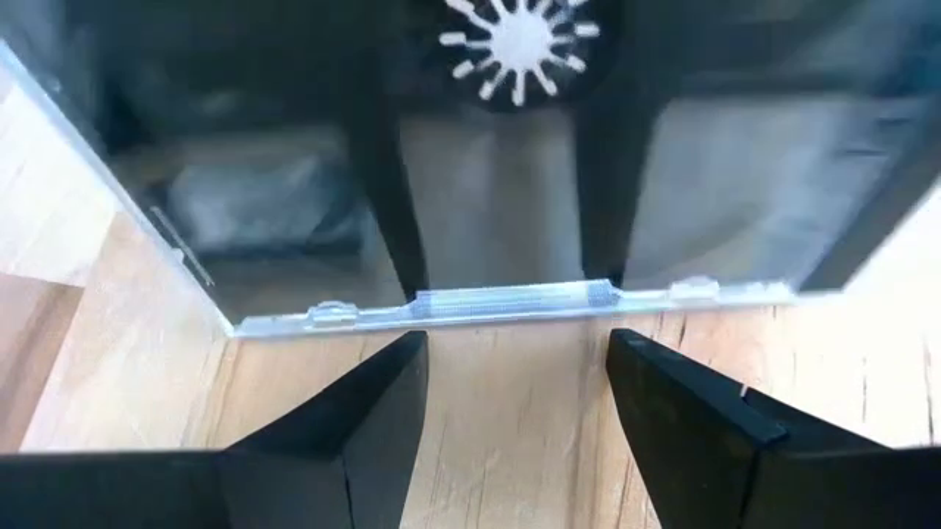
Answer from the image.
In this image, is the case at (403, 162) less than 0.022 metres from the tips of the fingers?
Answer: no
